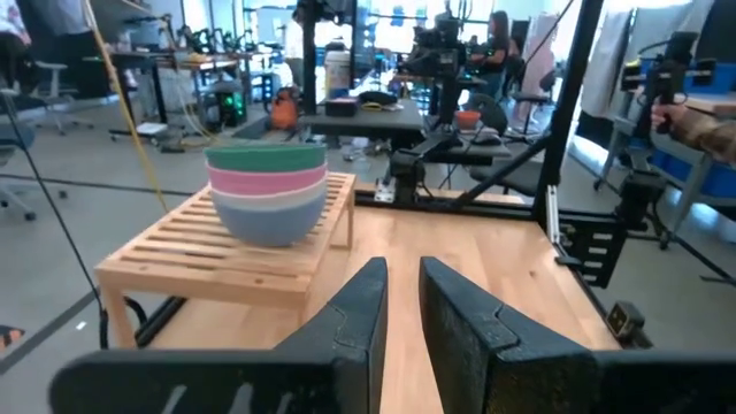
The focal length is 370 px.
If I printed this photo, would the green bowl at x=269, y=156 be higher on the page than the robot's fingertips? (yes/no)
yes
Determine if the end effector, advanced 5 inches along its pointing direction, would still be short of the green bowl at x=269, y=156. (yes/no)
yes
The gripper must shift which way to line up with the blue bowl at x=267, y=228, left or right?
left
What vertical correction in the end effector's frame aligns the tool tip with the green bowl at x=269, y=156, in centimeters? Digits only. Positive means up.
-2.7
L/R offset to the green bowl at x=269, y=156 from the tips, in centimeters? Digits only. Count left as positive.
12.1
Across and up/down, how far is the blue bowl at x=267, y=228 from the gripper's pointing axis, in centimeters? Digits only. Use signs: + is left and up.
(13.3, -11.3)
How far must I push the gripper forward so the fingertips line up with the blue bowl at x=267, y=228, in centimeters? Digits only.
30.7
